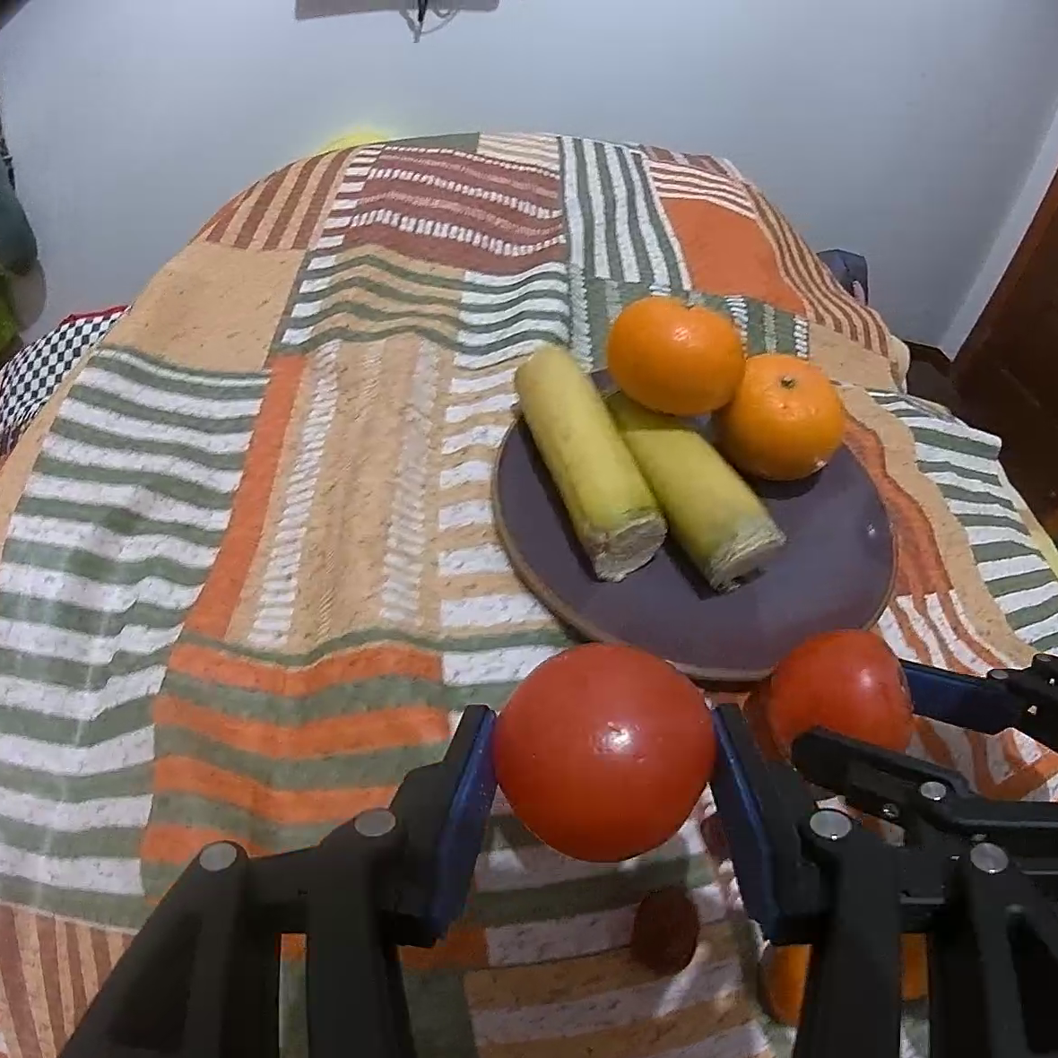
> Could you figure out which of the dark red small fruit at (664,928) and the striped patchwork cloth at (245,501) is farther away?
striped patchwork cloth
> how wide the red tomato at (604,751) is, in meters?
0.043
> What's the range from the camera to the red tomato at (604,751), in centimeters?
9.8
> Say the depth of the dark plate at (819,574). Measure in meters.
0.244
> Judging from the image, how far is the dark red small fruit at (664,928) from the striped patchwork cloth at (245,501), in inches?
9.9
